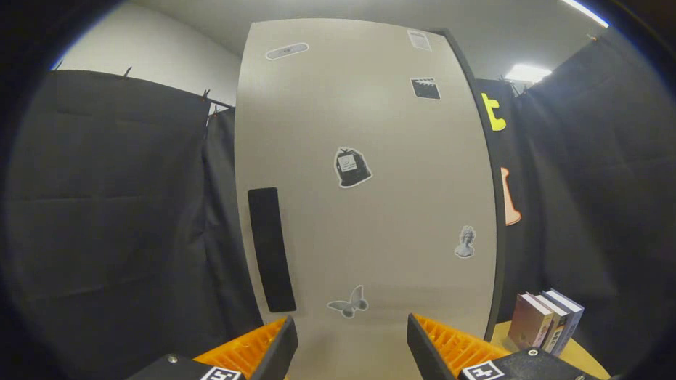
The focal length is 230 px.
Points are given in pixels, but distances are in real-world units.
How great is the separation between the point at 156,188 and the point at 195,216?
0.29m

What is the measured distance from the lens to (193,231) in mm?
1048

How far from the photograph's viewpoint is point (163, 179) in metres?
0.92

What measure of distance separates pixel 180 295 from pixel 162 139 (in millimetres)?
897

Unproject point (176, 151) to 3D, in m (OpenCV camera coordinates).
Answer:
(-0.863, -0.258, 1.007)

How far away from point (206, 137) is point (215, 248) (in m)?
0.72

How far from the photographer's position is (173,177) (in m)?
0.98

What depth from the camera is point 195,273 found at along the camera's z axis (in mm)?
983

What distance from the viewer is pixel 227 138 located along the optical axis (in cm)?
118.3

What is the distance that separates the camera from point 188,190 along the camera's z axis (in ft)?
3.52

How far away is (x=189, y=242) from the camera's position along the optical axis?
3.320 feet

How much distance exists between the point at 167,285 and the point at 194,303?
0.20m

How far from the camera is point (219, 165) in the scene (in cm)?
114.6

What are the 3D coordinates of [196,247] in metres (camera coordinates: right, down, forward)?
(-0.762, 0.325, 1.042)
